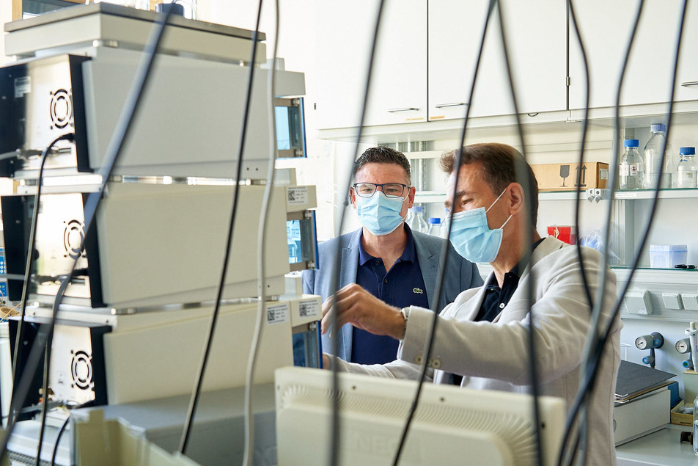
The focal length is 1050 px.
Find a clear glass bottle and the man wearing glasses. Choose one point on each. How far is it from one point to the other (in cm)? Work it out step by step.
Clear glass bottle: at (656, 158), depth: about 289.2 cm
Man wearing glasses: at (385, 256), depth: about 286.2 cm
Gap in the image plane: about 79.5 cm
Depth gap = 289.2 - 286.2 = 3.0 cm
Distance = sqrt(gap in the image plane^2 + depth gap^2) = sqrt(79.5^2 + 3.0^2) = 79.6 cm
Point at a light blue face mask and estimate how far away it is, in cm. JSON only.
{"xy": [476, 234], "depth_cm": 227.9}
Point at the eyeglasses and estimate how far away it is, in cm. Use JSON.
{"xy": [383, 187], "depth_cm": 281.4}
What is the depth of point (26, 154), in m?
1.933
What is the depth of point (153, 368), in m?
1.885
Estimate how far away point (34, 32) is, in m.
1.898
